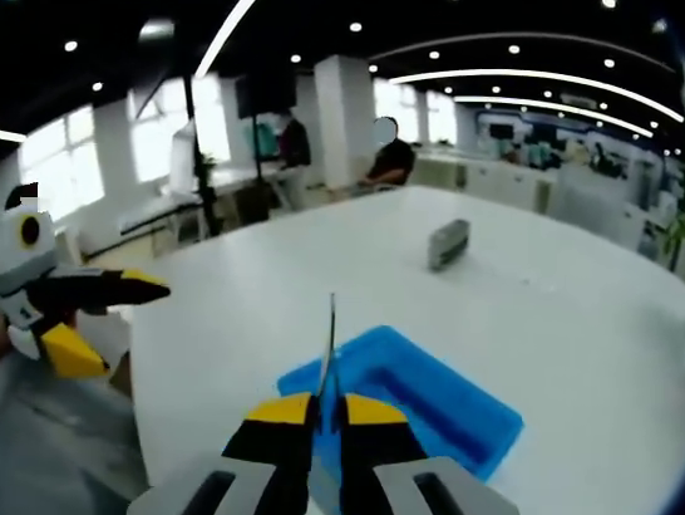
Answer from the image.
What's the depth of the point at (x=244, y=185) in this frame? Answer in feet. 6.4 ft.
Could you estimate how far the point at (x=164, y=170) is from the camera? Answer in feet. 9.8 ft.
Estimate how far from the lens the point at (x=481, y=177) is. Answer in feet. 7.4 ft.
